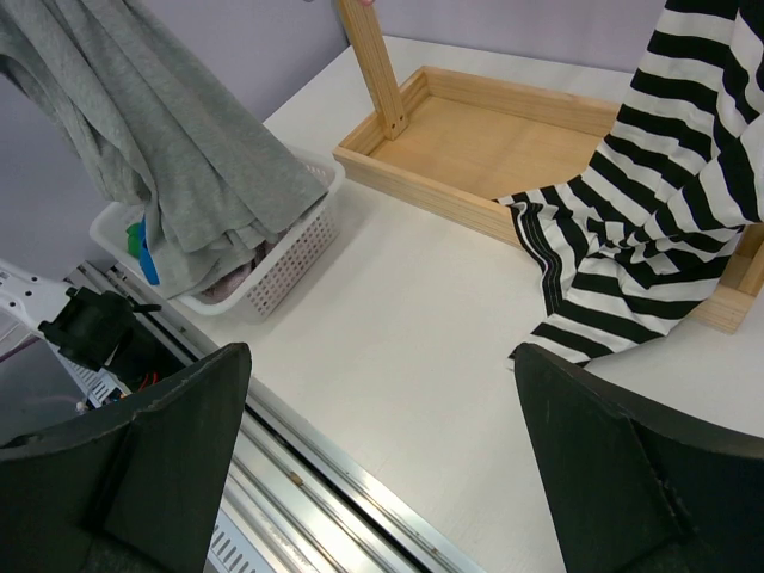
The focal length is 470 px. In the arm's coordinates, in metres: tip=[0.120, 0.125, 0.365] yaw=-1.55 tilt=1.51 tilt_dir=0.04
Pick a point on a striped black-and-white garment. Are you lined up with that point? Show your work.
Striped black-and-white garment: pixel (633, 241)
Spot straight below the gripper: (493, 534)
Error right in the picture: about 0.163 m
Error up in the picture: about 0.205 m
Picture right, in the arm's axes = (cos(yaw), sin(yaw)) = (cos(-1.55), sin(-1.55)) = (0.021, -1.000)
Picture up, in the arm's axes = (-sin(yaw), cos(yaw)) = (1.000, 0.021)
Move = error right * picture right + error up * picture up = 0.163 * (0.021, -1.000) + 0.205 * (1.000, 0.021) = (0.208, -0.159) m
Target = tip + move = (0.120, 0.125) + (0.208, -0.159) = (0.328, -0.034) m
Length of the move = sqrt(0.208^2 + (-0.159)^2) = 0.262 m
Lined up (within 0.02 m)? 0.262 >= 0.02, so no
